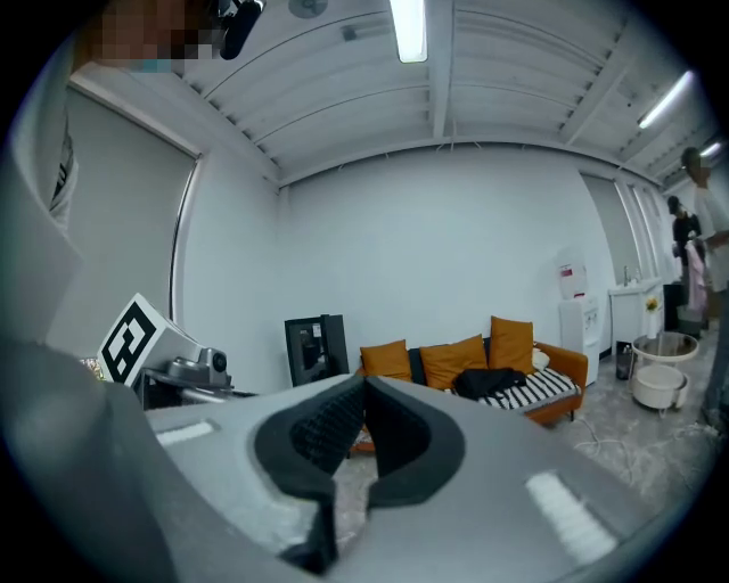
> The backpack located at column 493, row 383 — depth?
0.88 m
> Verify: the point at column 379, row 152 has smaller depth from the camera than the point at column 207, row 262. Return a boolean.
False
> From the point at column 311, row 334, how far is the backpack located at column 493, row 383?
1.33 m
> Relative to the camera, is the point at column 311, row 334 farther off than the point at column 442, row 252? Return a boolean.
False
